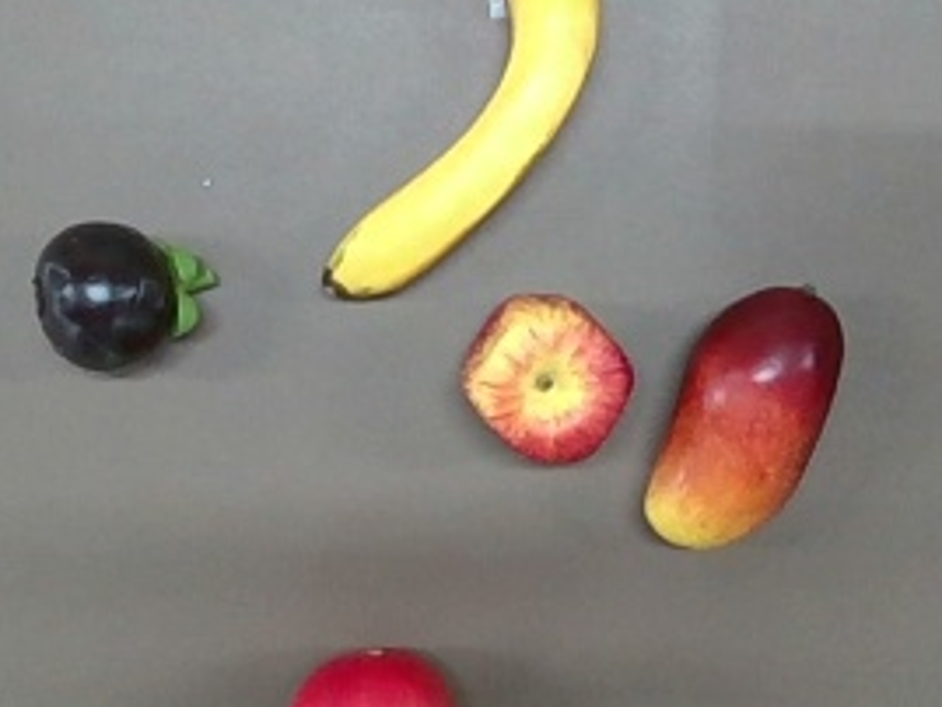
For the yellow banana at 425,218 versus the apple at 544,369 in the camera frame, the vertical direction is up.
Carrying the apple at 544,369 to the small dark purple fruit at 117,295 means a horizontal move to the left in the frame.
The yellow banana at 425,218 is placed, relative to the small dark purple fruit at 117,295, to the right in this shot.
